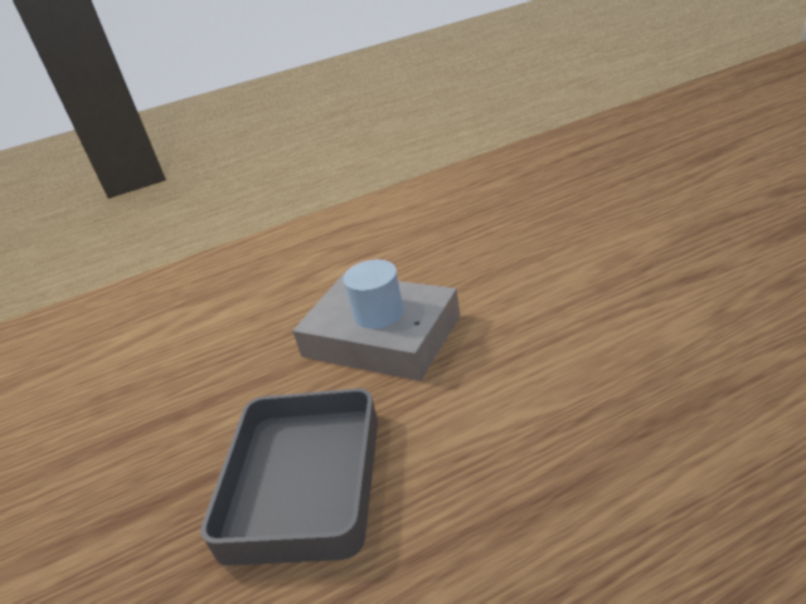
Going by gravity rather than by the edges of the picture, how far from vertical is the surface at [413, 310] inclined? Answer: 90 deg
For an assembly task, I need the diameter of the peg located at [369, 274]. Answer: 4.4 centimetres
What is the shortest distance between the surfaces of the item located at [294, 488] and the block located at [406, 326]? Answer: 4.2 centimetres
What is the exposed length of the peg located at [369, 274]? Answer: 3.9 centimetres
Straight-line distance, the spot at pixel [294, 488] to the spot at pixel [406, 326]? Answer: 15.6 centimetres
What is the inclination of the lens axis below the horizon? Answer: 35 deg
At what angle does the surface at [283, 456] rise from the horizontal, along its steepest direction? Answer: 0 deg
